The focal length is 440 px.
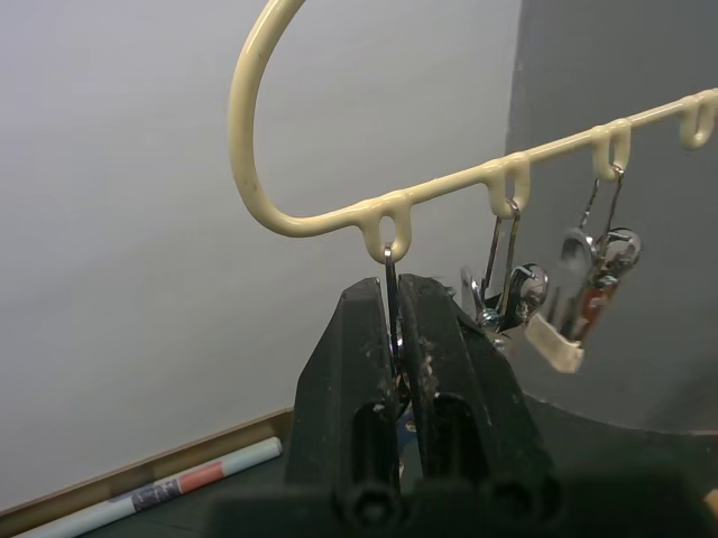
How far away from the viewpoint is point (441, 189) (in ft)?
0.386

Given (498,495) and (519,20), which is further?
(519,20)

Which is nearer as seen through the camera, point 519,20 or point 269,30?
point 269,30

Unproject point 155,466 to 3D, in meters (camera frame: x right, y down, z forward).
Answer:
(-0.454, 0.444, 0.950)

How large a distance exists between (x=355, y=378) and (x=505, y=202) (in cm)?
7.7

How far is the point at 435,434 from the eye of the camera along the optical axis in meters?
0.065

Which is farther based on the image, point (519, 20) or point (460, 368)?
point (519, 20)

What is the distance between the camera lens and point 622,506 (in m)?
0.045

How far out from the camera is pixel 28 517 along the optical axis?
2.930 feet

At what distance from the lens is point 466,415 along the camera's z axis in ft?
0.206

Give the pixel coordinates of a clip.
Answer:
(390, 294)

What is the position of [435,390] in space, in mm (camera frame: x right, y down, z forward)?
(11, 18, 64)

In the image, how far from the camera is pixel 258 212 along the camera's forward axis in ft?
0.319

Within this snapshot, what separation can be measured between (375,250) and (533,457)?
6.2 centimetres

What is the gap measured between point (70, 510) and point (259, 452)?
40.8cm

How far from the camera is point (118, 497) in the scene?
0.927m

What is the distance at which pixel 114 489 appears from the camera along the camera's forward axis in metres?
0.937
